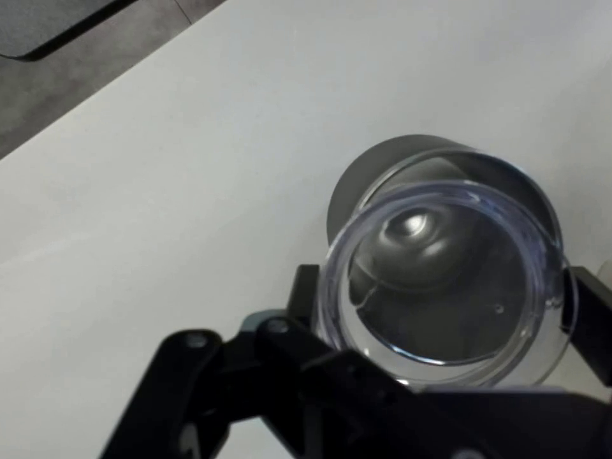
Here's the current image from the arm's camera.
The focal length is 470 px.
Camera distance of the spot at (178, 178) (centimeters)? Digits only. 27.0
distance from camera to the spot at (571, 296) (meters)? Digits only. 0.131
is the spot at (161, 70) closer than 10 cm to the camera no
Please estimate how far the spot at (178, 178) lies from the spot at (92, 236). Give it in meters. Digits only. 0.059
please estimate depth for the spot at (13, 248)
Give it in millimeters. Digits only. 282
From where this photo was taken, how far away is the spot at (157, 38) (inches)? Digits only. 43.0
